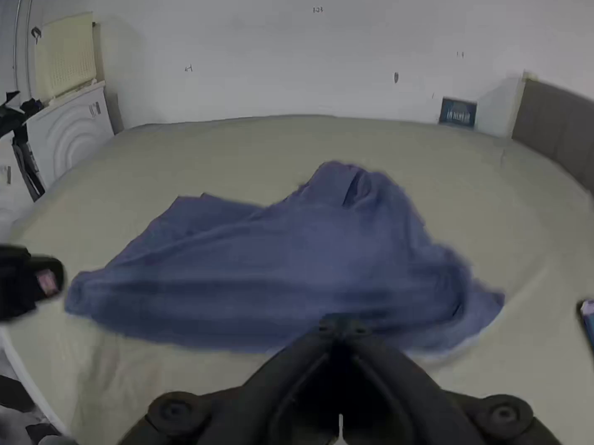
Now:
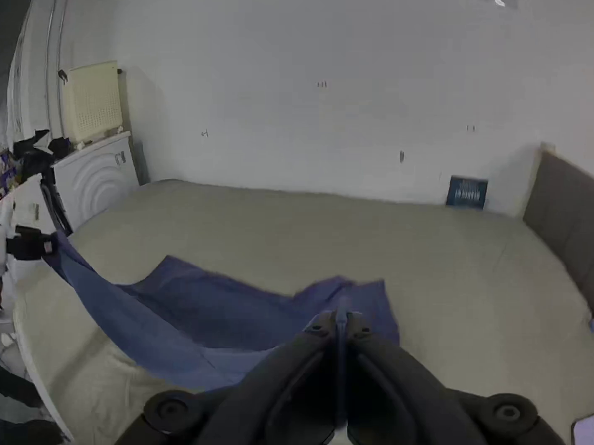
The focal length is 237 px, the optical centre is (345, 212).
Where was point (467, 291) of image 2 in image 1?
[486, 173]
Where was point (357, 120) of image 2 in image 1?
[352, 42]
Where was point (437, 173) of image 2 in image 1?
[430, 94]
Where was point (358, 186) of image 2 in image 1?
[352, 107]
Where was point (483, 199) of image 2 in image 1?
[473, 119]
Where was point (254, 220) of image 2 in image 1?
[254, 133]
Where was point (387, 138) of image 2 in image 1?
[382, 60]
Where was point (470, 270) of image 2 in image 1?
[482, 161]
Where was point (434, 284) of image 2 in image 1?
[455, 167]
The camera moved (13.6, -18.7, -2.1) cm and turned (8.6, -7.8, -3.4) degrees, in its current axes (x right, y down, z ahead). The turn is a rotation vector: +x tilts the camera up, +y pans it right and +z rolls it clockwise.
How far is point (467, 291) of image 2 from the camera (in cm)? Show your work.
Same point in image 1: (486, 173)
Lens distortion: too large to triangulate
Estimated depth: about 50.0 cm
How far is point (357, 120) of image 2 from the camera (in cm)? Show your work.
Same point in image 1: (352, 42)
Lens distortion: too large to triangulate
Estimated depth: about 90.9 cm
